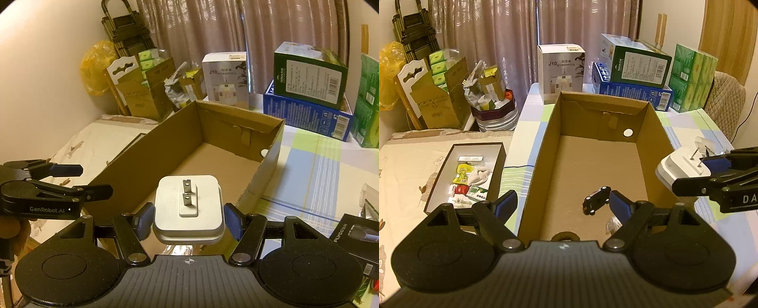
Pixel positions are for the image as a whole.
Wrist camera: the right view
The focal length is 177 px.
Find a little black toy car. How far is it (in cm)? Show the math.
Location: (596, 200)
Edges: (582, 211), (611, 188)
Size in the image = √((611 - 582)² + (211 - 188)²) = 37 px
Physical size ≈ 6.7 cm
Distance = focal length · physical size / size in the image = 177 · 6.7 / 37 = 32.1 cm
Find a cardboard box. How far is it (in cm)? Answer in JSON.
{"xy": [542, 152], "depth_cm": 25.6}
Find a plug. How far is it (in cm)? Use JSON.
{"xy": [682, 169], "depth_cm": 15.4}
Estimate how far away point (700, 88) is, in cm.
54.3
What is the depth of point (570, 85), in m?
0.548
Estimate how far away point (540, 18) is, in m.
1.101
